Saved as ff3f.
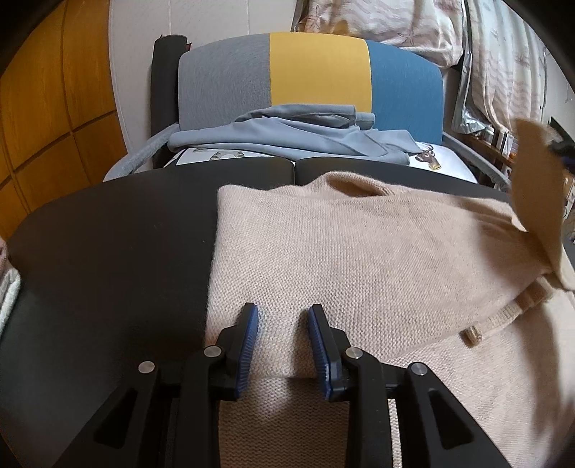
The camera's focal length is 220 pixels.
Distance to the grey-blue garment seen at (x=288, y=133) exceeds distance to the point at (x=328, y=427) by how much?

About 49.1 centimeters

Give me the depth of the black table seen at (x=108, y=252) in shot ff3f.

About 18.4 centimeters

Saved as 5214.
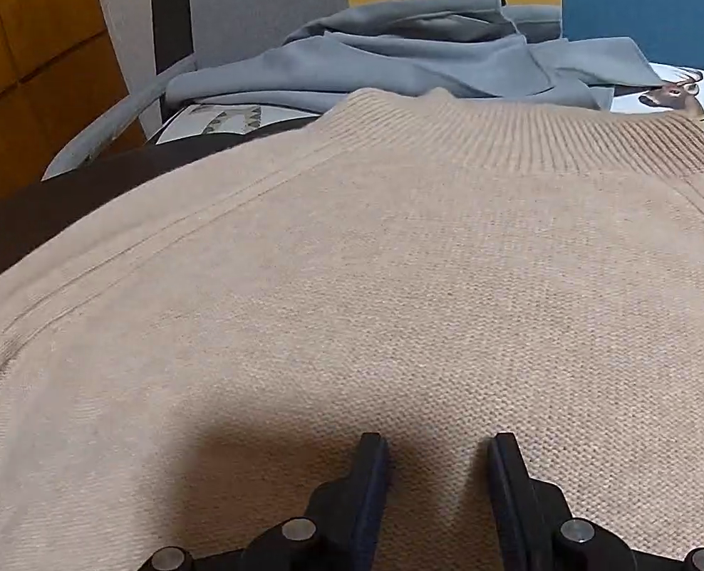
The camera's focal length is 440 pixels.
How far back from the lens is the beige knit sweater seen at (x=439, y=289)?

About 15.8 centimeters

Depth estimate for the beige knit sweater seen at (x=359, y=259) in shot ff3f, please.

About 13.8 centimeters

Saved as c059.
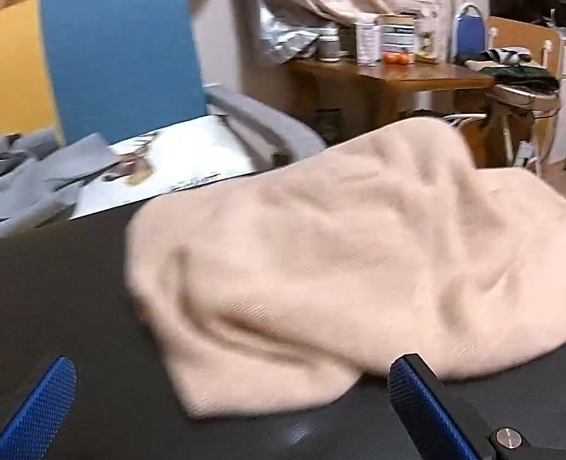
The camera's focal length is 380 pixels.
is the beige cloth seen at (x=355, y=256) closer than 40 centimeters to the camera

Yes

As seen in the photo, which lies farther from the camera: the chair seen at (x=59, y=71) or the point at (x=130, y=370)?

The chair seen at (x=59, y=71)

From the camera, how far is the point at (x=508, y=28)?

About 140.7 centimeters

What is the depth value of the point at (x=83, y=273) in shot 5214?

About 21.9 centimeters

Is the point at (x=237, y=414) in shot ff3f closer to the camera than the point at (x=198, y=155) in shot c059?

Yes

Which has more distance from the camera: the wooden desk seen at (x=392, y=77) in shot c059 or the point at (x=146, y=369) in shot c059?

The wooden desk seen at (x=392, y=77) in shot c059

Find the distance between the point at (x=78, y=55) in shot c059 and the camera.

About 73.9 centimeters

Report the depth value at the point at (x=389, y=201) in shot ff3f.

About 18.1 centimeters

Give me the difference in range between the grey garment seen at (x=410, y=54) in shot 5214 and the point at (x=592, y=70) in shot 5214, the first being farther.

About 12.4 centimeters

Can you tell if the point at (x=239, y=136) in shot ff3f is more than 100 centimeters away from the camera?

No

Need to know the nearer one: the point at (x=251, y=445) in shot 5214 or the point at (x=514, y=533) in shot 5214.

The point at (x=514, y=533) in shot 5214

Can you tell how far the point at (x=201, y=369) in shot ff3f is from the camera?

About 6.4 centimeters

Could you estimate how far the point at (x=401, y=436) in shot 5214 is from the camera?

About 12.0 centimeters

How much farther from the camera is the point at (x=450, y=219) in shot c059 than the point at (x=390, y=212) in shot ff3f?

9.7 centimeters

